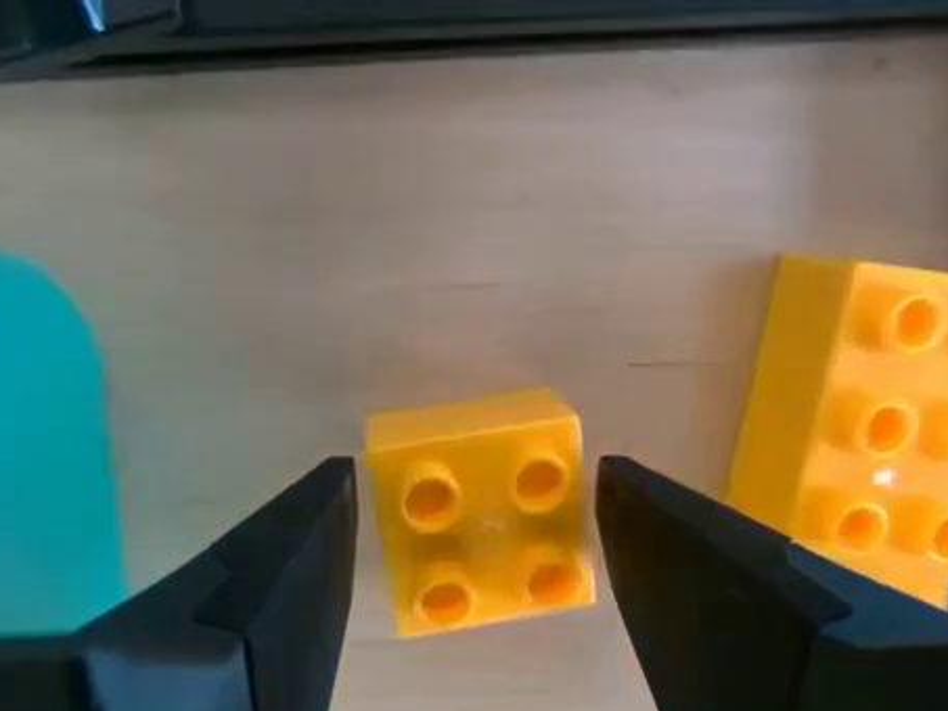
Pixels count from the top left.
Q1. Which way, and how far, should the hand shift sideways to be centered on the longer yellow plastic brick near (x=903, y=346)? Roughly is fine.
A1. Maybe 6 cm right.

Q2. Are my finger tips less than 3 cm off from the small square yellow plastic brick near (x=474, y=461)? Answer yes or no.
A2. Yes.

